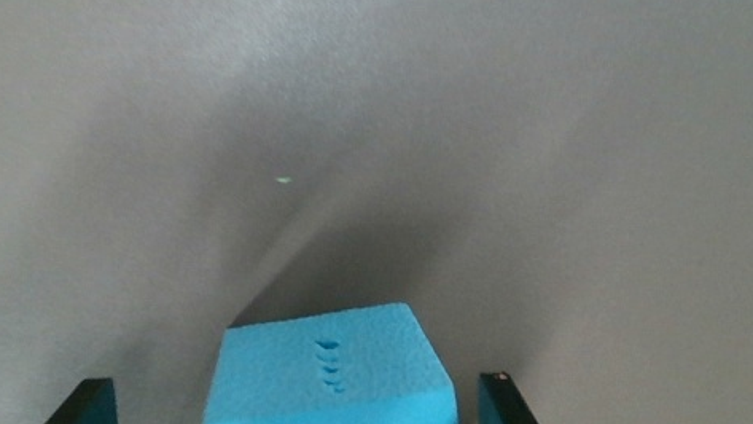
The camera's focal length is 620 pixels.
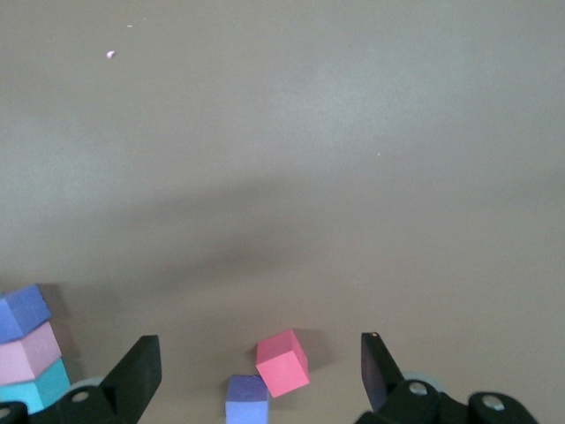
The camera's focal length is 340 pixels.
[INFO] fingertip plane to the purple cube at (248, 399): 12.4 inches
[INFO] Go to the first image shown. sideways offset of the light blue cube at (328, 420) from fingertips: 0.3 inches right
